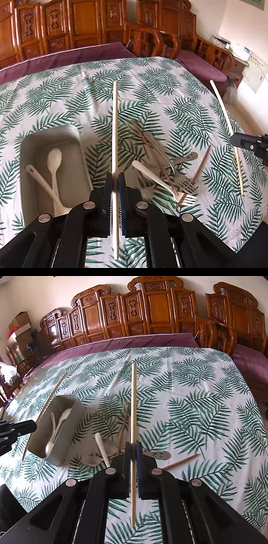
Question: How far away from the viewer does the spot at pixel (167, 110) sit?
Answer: Roughly 415mm.

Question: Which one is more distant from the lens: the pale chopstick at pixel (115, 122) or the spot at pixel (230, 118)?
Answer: The spot at pixel (230, 118).

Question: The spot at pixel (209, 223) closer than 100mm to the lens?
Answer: No.

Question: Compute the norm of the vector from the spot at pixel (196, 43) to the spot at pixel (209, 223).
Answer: Roughly 1647mm.

